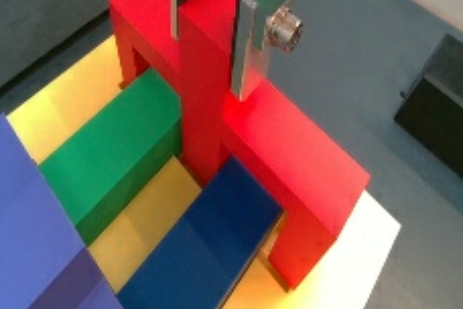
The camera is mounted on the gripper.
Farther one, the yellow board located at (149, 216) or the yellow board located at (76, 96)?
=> The yellow board located at (76, 96).
